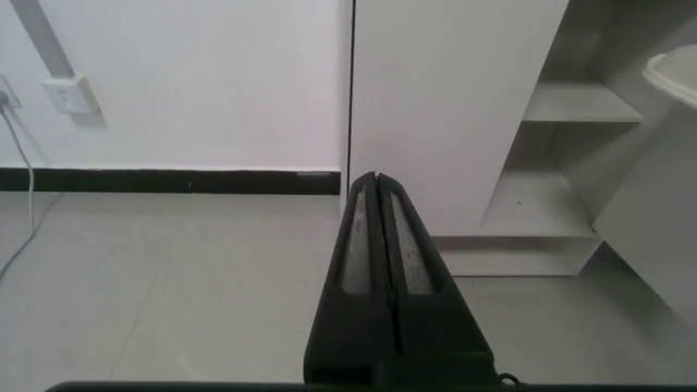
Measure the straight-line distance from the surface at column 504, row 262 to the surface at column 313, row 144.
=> Approximately 442 mm.
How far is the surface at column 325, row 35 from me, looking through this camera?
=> About 579 mm from the camera.
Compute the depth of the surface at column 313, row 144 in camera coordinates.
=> It's roughly 708 mm from the lens.
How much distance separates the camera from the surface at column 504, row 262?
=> Its depth is about 684 mm.
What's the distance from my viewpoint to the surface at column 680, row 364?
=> Looks like 572 mm.
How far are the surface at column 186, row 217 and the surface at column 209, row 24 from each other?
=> I get 373 mm.
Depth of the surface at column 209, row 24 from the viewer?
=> I'd estimate 570 mm.
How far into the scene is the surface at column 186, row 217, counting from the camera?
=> Estimated at 729 mm.
